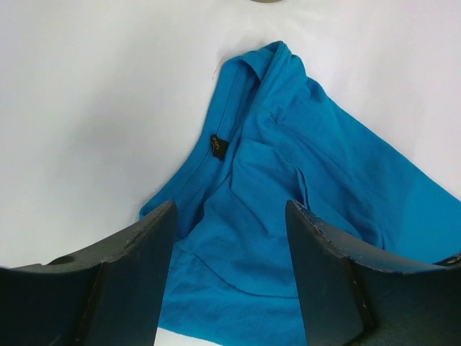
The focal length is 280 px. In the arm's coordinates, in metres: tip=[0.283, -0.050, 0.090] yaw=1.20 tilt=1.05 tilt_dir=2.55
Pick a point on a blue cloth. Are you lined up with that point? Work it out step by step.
Blue cloth: pixel (298, 148)
Going straight down, the gripper lands at: (194, 207)
Error right in the image ≈ 0.094 m
Error up in the image ≈ 0.053 m
Image right, in the arm's axes = (cos(yaw), sin(yaw)) = (cos(1.20), sin(1.20)) = (0.362, 0.932)
Image up, in the arm's axes = (-sin(yaw), cos(yaw)) = (-0.932, 0.362)
Move = error right × image right + error up × image up = 0.094 × (0.362, 0.932) + 0.053 × (-0.932, 0.362) = (-0.015, 0.107) m
Goal = tip + move = (0.283, -0.050) + (-0.015, 0.107) = (0.268, 0.057) m
Distance to move = √((-0.015)² + 0.107²) = 0.108 m
Lined up (within 0.02 m)? 0.108 ≥ 0.02, so no
